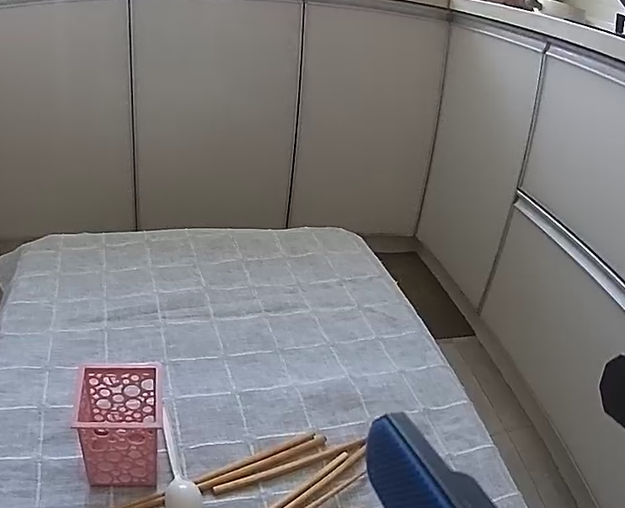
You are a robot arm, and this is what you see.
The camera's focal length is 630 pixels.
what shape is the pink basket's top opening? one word Square
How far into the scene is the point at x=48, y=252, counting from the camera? 29.6 inches.
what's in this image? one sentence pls A table with a grey checked cloth holds a pink perforated basket, a white spoon and some wooden sticks, with light-coloured cabinets behind and a blue and black object at the bottom edge.
